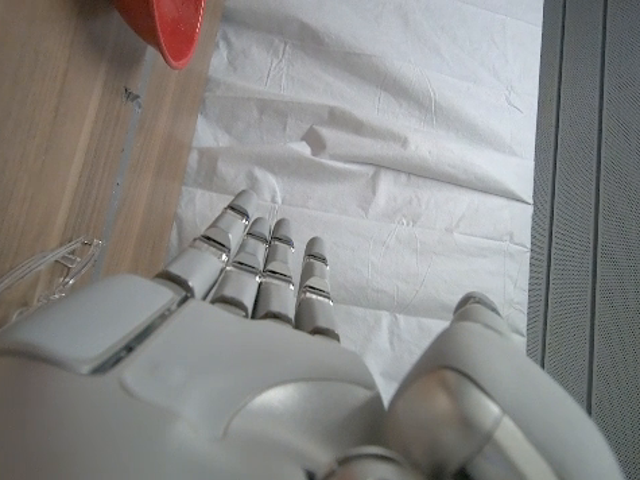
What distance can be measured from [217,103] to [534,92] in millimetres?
857

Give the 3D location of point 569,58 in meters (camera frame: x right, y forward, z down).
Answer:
(1.285, 1.554, -0.861)

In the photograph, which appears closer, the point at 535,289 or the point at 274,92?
the point at 274,92

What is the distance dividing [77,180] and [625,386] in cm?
163.4

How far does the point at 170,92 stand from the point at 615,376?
5.329 ft

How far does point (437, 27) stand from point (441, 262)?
0.57 meters

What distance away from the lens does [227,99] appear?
0.64 metres

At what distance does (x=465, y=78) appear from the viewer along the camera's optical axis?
79.4 cm

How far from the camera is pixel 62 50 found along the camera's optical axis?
216mm

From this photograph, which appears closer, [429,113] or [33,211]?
[33,211]

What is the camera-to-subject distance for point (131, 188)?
0.37m

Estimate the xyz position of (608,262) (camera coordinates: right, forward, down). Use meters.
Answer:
(1.164, 1.196, 0.085)

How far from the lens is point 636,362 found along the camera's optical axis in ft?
3.45

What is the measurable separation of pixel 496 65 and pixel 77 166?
3.195 feet

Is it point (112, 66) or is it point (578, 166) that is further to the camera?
point (578, 166)

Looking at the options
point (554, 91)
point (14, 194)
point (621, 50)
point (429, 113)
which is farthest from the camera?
point (554, 91)

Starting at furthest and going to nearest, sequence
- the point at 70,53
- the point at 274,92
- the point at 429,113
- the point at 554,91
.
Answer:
the point at 554,91 → the point at 429,113 → the point at 274,92 → the point at 70,53

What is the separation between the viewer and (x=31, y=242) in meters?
0.22

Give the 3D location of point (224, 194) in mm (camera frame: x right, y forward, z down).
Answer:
(-201, 630, -87)

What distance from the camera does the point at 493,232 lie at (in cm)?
76.7

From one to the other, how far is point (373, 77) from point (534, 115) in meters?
0.48

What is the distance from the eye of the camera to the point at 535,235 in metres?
1.53

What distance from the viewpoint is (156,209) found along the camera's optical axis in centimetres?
47.8
